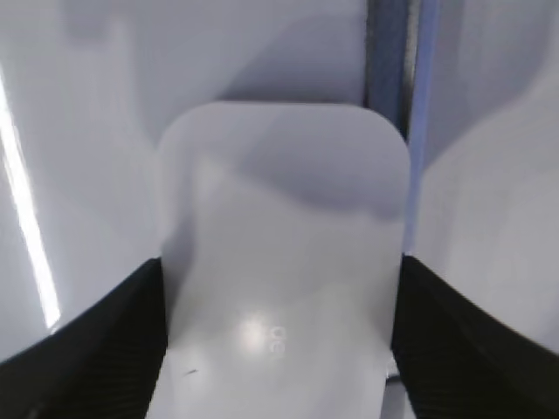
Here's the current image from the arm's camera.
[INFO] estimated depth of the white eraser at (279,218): 108mm
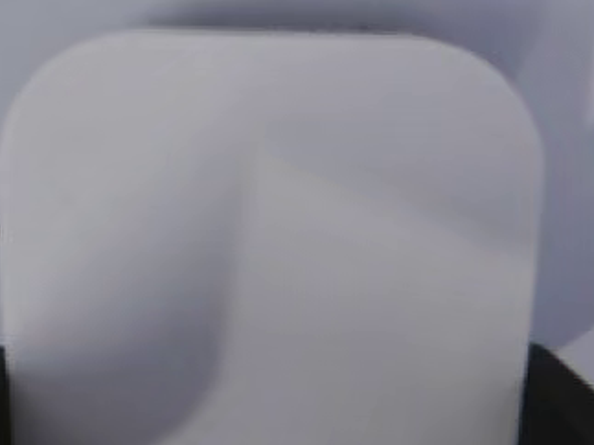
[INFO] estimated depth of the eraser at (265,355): 104mm
